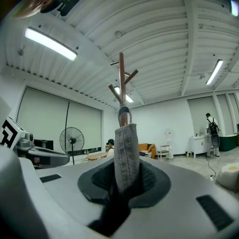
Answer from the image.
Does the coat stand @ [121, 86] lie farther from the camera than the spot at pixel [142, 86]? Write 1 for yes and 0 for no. 0
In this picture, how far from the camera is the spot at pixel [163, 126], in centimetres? 346.4
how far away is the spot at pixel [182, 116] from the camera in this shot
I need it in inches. 116.0
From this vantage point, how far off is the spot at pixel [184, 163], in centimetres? 192.8
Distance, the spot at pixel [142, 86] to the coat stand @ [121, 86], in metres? 3.038
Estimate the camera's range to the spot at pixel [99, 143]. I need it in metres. 4.276
